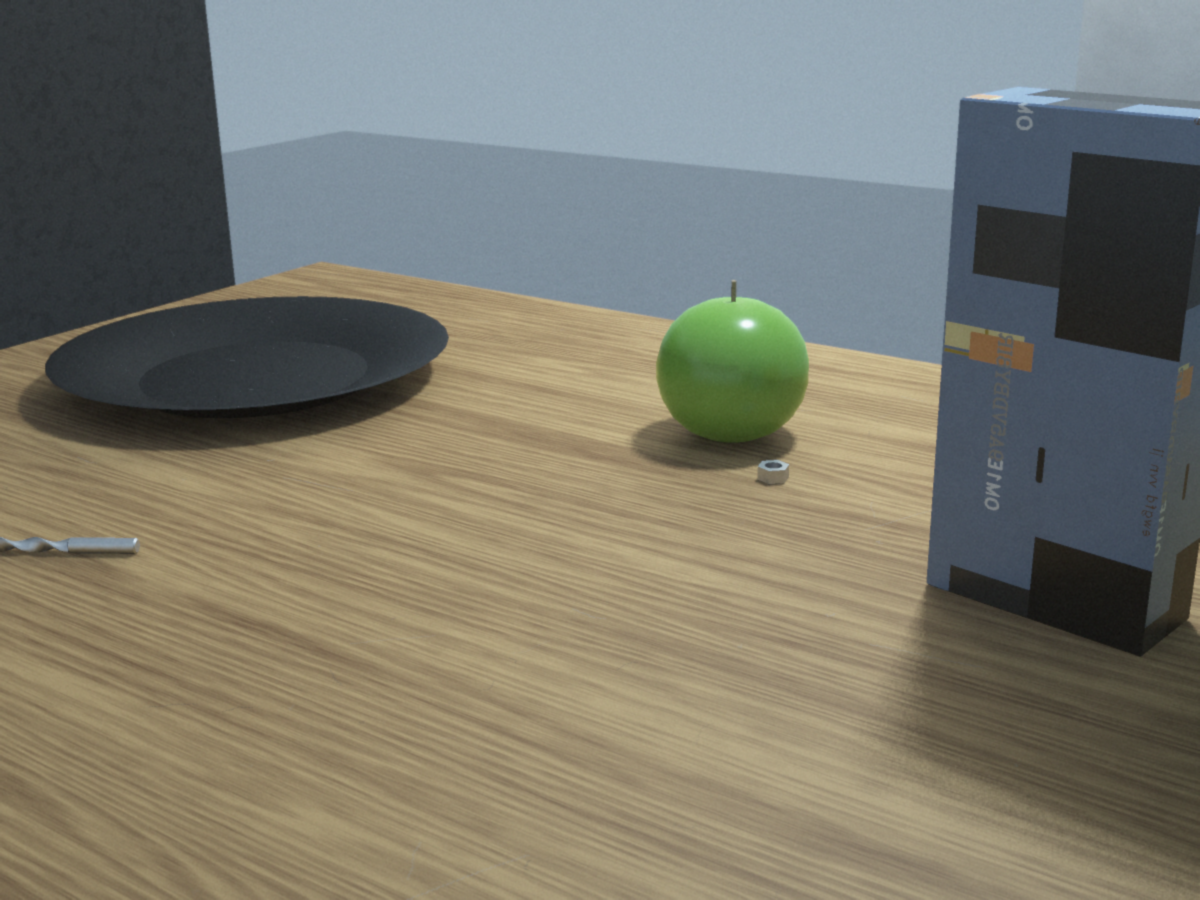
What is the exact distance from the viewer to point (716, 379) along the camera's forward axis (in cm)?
68.2

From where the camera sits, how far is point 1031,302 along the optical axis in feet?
1.652

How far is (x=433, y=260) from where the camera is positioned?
4259 mm

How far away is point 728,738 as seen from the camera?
0.466m

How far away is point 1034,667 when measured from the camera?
19.90 inches

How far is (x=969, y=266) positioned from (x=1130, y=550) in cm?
11.3

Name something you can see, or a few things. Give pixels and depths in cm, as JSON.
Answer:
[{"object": "nut", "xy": [773, 472], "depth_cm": 66.5}]

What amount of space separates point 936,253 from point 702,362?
12.192ft

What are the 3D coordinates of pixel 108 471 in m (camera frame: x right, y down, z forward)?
(-0.235, 0.010, 0.696)

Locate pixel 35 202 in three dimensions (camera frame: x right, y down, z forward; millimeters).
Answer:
(-395, -173, 1020)

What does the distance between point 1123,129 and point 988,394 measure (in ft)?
0.346

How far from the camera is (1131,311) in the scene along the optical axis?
47.9 centimetres

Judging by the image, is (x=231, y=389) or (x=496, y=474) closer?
(x=496, y=474)

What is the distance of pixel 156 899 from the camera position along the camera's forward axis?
0.395 metres

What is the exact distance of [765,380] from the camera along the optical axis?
0.682 meters

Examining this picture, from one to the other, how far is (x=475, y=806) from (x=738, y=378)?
0.301 metres

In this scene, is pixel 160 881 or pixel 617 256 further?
pixel 617 256

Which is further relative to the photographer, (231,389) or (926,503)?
(231,389)
